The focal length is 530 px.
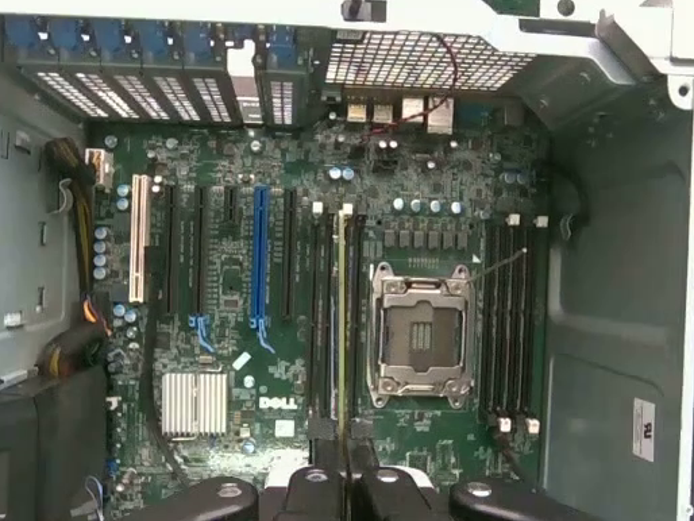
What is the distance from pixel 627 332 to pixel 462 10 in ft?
0.64

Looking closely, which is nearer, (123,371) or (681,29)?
(681,29)

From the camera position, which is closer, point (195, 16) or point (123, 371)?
point (195, 16)

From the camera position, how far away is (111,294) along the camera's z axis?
1.166 ft

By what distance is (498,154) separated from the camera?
38.9 centimetres

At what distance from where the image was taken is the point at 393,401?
0.38 metres

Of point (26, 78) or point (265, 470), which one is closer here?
point (26, 78)

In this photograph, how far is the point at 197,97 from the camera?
30.6 centimetres

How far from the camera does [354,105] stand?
0.36 metres

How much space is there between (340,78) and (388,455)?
25.8cm

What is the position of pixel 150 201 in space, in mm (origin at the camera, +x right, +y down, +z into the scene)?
(-135, -40, 359)

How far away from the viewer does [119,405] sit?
1.177 feet

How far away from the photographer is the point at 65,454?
273mm

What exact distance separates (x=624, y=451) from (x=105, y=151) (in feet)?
1.20

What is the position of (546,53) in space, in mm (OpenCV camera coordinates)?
(92, -96, 253)

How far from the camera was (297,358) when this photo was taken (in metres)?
0.37

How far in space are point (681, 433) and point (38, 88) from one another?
14.58 inches

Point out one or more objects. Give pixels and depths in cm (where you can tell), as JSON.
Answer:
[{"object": "empty processor socket", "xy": [420, 335], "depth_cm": 38.0}, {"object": "ram", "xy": [343, 309]}]
